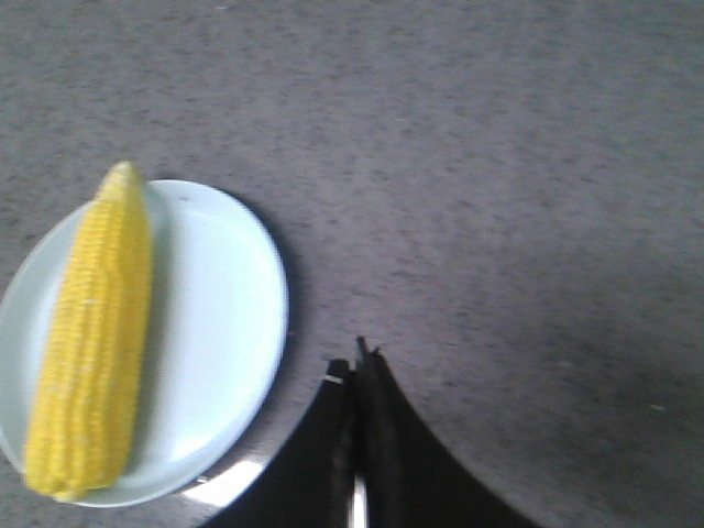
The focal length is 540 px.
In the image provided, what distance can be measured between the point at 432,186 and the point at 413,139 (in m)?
0.034

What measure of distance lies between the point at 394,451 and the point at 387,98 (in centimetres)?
29.3

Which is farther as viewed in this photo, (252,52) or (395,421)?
(252,52)

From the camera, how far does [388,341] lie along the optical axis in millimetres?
296

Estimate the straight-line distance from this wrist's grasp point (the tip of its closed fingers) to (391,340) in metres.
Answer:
0.181

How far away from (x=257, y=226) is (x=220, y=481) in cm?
14.0

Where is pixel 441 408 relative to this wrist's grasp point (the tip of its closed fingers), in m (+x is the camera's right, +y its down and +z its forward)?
(0.045, 0.049, 0.163)

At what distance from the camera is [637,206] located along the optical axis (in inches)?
11.37

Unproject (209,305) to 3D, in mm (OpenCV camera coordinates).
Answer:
(-83, 32, 323)

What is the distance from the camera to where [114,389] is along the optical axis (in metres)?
0.285

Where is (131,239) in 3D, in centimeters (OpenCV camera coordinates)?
(-12.1, -0.7, 30.4)

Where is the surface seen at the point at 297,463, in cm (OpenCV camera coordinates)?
(-0.7, 2.9, 7.5)

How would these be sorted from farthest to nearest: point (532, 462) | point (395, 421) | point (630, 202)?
point (630, 202)
point (532, 462)
point (395, 421)

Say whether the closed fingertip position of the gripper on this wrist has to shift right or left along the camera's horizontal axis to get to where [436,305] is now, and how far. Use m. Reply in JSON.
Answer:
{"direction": "right", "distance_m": 0.045}

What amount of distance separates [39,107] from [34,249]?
0.374 feet

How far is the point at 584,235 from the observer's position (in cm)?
29.0

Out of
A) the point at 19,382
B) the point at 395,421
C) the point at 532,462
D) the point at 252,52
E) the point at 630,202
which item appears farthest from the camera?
the point at 252,52

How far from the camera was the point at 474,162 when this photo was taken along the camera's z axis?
1.038 ft

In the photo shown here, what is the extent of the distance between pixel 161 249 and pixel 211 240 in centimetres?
3.4

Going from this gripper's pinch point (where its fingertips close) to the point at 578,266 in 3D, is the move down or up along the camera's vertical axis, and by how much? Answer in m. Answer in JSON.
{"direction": "up", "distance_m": 0.024}

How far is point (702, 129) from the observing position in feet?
0.962

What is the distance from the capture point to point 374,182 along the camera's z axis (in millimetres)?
327

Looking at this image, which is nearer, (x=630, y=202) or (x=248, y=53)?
(x=630, y=202)

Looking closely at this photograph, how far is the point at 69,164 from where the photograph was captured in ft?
1.253

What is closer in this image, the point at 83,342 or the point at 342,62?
the point at 83,342

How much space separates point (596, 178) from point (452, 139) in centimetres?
8.3

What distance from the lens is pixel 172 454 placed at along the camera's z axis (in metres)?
0.297
